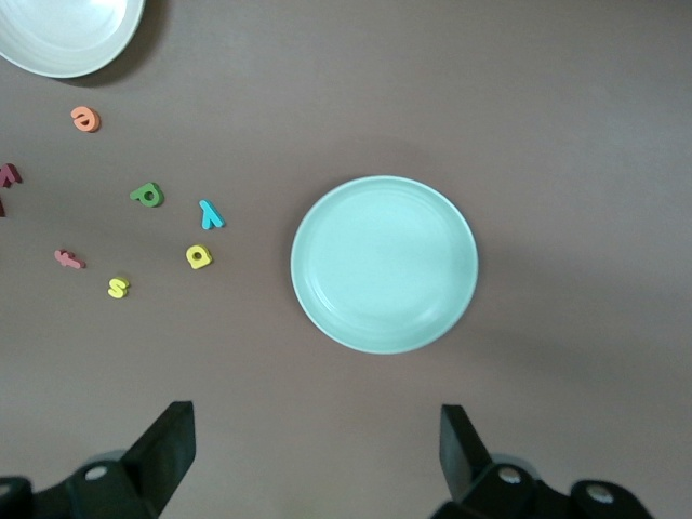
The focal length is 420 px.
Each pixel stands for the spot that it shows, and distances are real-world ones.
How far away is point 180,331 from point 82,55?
0.321 m

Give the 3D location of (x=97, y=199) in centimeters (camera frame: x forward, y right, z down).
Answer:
(48.3, -29.2, -7.2)

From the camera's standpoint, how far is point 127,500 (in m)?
0.095

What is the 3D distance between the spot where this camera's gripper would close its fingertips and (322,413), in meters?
0.397

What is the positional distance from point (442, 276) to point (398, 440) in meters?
0.230

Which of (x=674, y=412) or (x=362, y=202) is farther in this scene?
(x=674, y=412)

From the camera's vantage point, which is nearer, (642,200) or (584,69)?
(584,69)

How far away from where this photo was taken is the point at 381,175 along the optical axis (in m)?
0.448

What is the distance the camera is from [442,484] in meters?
0.551

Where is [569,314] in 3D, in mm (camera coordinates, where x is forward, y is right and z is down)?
(472, 250, 60)

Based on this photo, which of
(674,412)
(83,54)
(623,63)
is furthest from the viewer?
(674,412)

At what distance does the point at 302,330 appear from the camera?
506mm

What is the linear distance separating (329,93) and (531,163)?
0.221 metres

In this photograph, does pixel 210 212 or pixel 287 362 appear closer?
pixel 210 212

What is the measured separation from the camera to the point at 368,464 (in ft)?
1.811

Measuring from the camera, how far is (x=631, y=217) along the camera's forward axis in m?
0.438

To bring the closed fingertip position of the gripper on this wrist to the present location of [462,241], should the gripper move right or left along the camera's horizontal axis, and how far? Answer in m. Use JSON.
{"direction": "right", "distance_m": 0.131}

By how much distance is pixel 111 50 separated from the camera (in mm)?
416

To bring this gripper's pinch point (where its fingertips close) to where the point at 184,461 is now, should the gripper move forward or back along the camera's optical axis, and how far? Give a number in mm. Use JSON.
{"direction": "back", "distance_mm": 21}

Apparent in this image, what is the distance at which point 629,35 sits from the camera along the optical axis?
0.393 metres

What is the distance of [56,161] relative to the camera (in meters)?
0.474

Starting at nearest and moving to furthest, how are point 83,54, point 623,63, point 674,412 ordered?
point 623,63, point 83,54, point 674,412

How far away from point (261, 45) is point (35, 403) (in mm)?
561

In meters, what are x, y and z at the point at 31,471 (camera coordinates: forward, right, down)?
(0.608, -0.464, 0.308)

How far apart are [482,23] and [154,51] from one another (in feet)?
1.097

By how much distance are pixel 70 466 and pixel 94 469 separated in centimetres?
64.5

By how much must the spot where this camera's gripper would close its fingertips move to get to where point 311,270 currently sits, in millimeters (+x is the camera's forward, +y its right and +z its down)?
(309, -31, -49)
